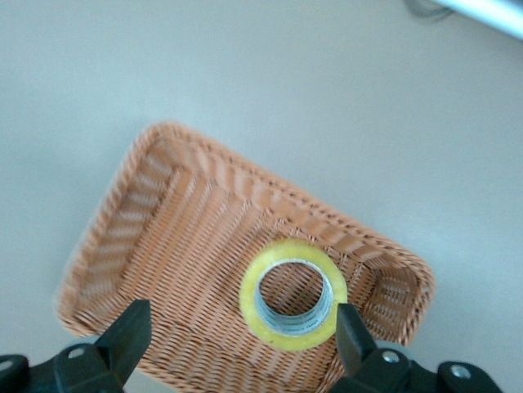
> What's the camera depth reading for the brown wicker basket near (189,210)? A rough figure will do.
0.38 m
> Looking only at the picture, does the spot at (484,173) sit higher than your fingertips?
yes
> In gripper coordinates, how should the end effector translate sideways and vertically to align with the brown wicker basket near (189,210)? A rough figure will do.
left by 0.08 m, up by 0.03 m
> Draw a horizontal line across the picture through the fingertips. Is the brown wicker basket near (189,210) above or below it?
above
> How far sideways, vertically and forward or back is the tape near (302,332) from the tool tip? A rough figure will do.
right by 0.05 m, down by 0.09 m, forward by 0.16 m
